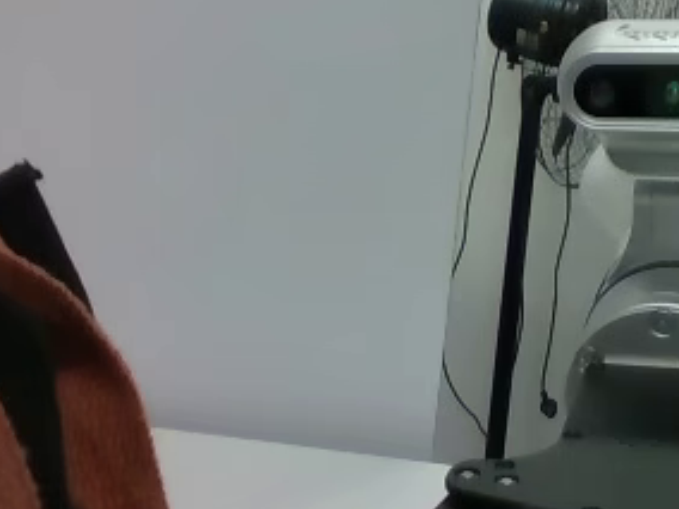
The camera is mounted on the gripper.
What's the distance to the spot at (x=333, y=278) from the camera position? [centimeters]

85.1

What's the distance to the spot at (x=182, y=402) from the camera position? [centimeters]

86.9

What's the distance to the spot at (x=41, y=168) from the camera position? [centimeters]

85.1

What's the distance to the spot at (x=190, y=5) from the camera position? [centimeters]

82.7

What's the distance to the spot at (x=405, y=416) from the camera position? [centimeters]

86.3

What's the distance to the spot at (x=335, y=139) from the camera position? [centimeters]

83.5

